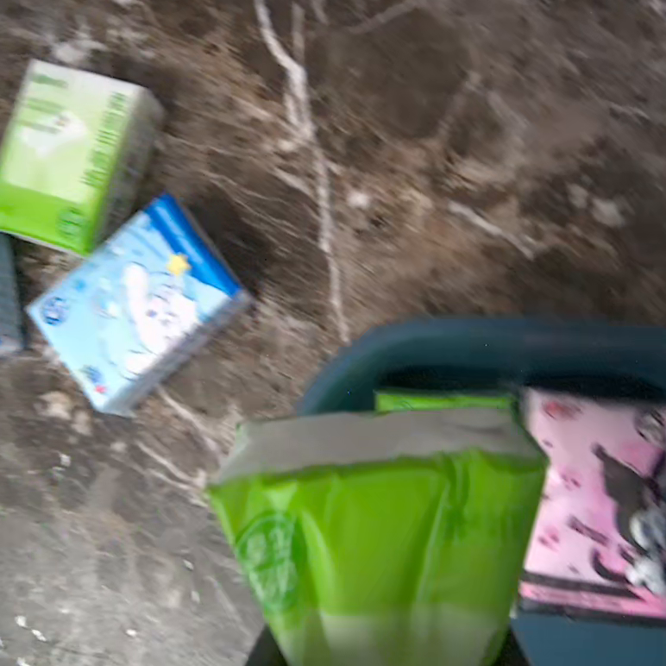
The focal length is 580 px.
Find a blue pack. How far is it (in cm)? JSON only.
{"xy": [153, 293], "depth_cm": 23.4}
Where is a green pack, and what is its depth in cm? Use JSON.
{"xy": [84, 124], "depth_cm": 24.6}
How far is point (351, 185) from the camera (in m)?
0.26
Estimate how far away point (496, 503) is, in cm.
8.2
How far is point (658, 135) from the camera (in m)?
0.25
